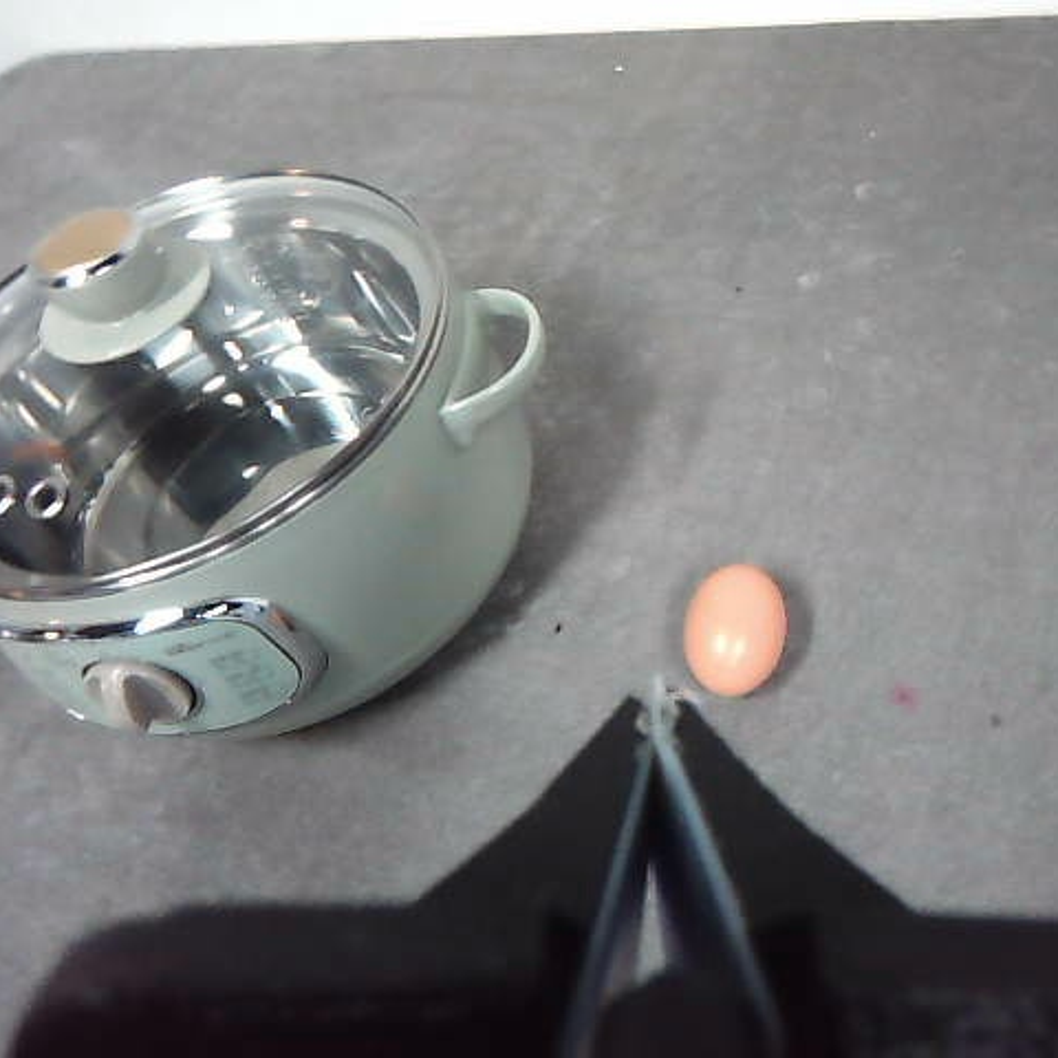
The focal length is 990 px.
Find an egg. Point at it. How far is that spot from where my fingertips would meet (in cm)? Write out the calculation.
Where the fingertips would meet: pixel (664, 717), depth ≈ 13.4 cm
Egg: pixel (735, 627), depth ≈ 40.6 cm
Ahead = object depth - fingertip depth = 40.6 - 13.4 = 27.2 cm
Right of the fingertips ≈ 2.8 cm
Down from the fingertips ≈ 1.6 cm
Straight-line distance = √(ahead² + right² + down²) = √(27.2² + 2.8² + 1.6²) = 27.4 cm
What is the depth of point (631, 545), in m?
0.484
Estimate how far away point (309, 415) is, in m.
0.526
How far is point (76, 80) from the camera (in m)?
0.906
